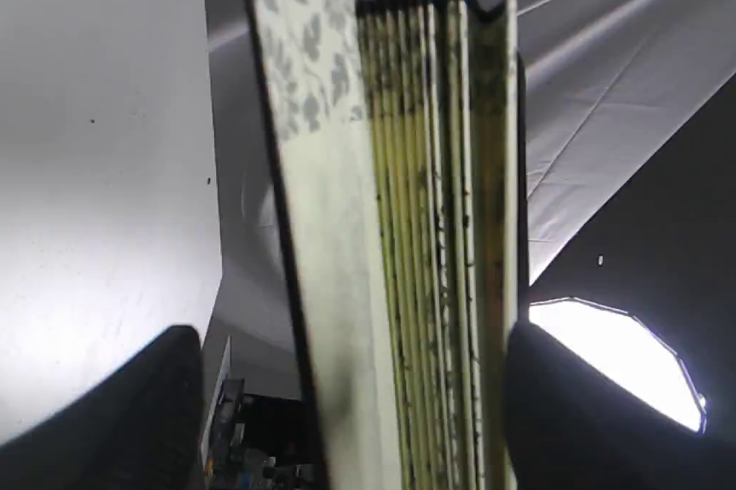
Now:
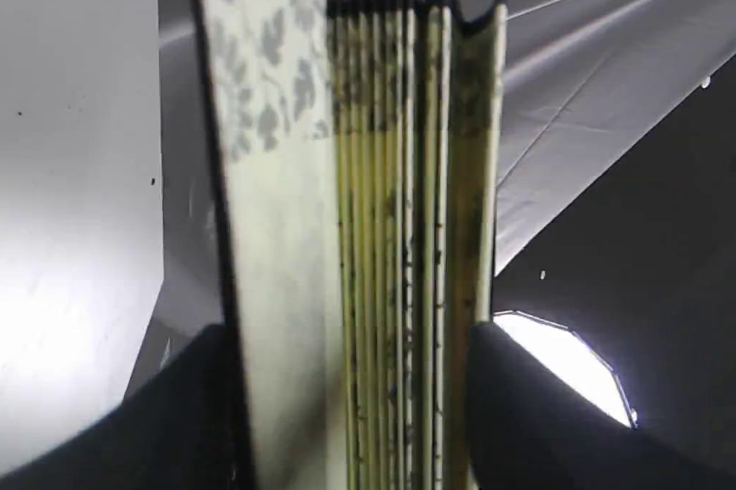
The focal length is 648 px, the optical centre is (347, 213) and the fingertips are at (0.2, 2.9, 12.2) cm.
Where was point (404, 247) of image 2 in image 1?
[436, 214]
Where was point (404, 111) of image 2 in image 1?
[430, 94]
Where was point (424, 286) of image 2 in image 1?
[456, 248]
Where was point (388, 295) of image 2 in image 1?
[424, 258]
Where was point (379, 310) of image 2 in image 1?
[417, 271]
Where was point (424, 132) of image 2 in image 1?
[449, 112]
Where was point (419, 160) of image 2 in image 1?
[445, 137]
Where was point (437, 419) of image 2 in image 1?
[473, 365]
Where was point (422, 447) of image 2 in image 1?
[462, 391]
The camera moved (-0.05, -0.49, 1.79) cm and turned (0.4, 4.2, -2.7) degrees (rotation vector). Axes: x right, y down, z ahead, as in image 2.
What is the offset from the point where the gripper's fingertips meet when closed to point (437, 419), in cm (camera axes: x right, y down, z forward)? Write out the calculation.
Match in image 1: (473, 365)
Lens distortion: small
With the camera's turn undone = (473, 365) rotated by (-0.4, -4.2, 2.7) degrees = (417, 373)
Shift in y = 373 − 419 = -46 px
Pixels from centre = 373 − 213 = 160 px
Depth = (focal length × move down − pixels from centre × move ahead) / shift = (648 × (-0.49) − 160 × 1.79) / (-46) = (-317.52 − 286.4) / (-46) = -603.92 / (-46) = 13.1 cm
Right of the camera = (x − centre x) × depth / focal length = (437 − 347) × 13.1 / 648 = 1.8 cm
Down from the camera = (y − centre y) × depth / focal length = (419 − 213) × 13.1 / 648 = 4.2 cm
Offset = (right, down, depth) − fingertips = (1.8, 4.2, 13.1) − (0.2, 2.9, 12.2) = (1.6, 1.3, 0.9) cm
Between the fingers? maybe
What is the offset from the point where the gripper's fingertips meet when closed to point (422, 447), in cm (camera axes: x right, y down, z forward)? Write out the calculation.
Match in image 1: (462, 391)
Lens distortion: small
With the camera's turn undone = (462, 391) rotated by (-0.4, -4.2, 2.7) degrees = (405, 398)
Shift in y = 398 − 447 = -49 px
Pixels from centre = 398 − 213 = 185 px
Depth = (focal length × move down − pixels from centre × move ahead) / shift = (648 × (-0.49) − 185 × 1.79) / (-49) = (-317.52 − 331.15) / (-49) = -648.67 / (-49) = 13.2 cm
Right of the camera = (x − centre x) × depth / focal length = (422 − 347) × 13.2 / 648 = 1.5 cm
Down from the camera = (y − centre y) × depth / focal length = (447 − 213) × 13.2 / 648 = 4.8 cm
Offset = (right, down, depth) − fingertips = (1.5, 4.8, 13.2) − (0.2, 2.9, 12.2) = (1.3, 1.9, 1.0) cm
Between the fingers? no
